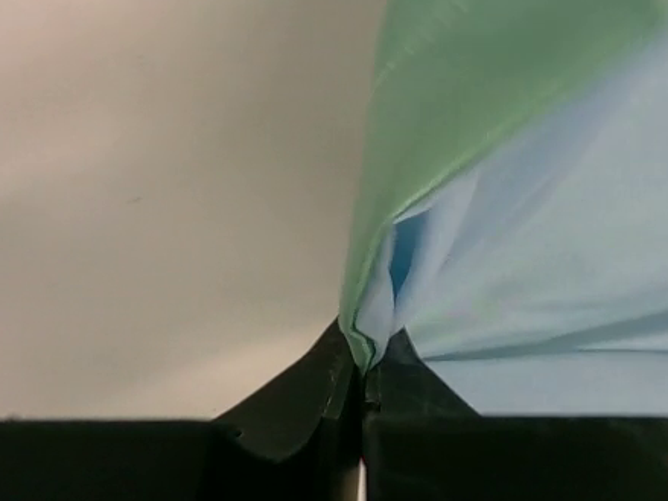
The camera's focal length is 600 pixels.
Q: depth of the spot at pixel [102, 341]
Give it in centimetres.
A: The depth is 31.2 centimetres.
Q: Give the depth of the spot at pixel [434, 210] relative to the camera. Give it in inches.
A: 9.1 inches from the camera.
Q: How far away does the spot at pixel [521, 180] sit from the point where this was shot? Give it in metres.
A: Estimated at 0.247 metres.
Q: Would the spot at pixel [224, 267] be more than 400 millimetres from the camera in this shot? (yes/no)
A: no
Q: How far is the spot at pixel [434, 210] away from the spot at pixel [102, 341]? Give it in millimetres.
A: Around 187 millimetres, point to point.
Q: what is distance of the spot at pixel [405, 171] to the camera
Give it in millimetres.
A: Approximately 238 millimetres.
